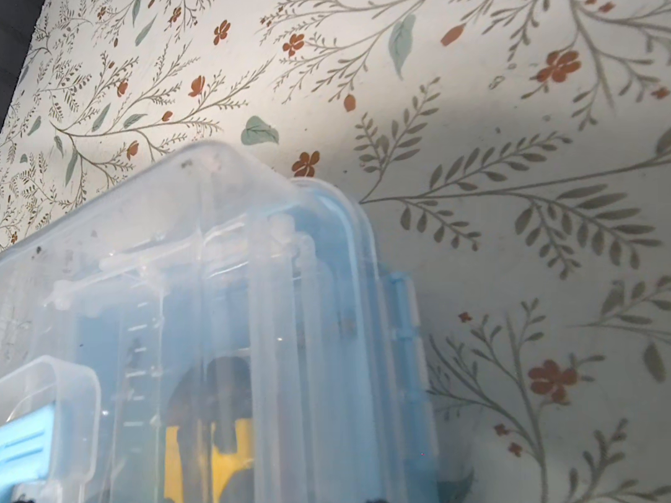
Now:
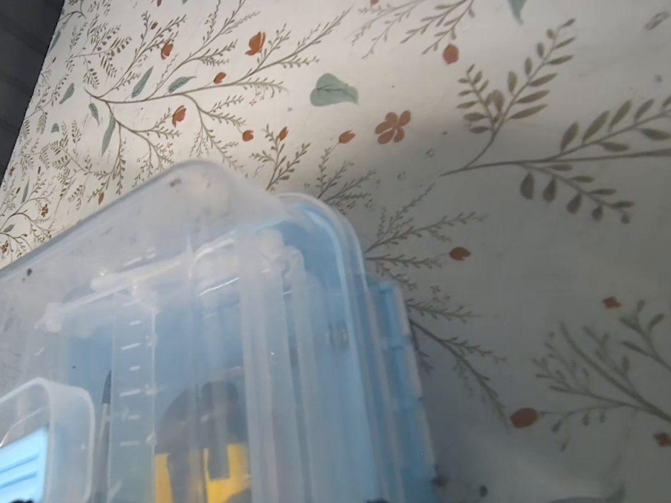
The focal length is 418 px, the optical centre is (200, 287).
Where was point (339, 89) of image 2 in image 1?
[264, 130]
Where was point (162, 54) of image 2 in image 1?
[118, 92]
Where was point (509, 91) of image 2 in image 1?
[393, 137]
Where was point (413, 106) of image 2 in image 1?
[321, 148]
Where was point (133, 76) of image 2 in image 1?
[93, 112]
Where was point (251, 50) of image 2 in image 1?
[193, 92]
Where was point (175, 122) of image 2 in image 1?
[129, 156]
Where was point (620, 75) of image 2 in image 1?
[471, 127]
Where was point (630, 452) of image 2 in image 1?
[477, 441]
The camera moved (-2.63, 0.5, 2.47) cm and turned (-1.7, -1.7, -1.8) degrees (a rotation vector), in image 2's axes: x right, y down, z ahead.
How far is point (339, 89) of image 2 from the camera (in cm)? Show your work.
Match in image 1: (264, 130)
Lens distortion: small, but non-square pixels can throw off triangulation
Estimated depth ≈ 22.9 cm
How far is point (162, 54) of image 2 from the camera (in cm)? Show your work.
Match in image 1: (118, 92)
Lens distortion: small, but non-square pixels can throw off triangulation
Estimated depth ≈ 36.0 cm
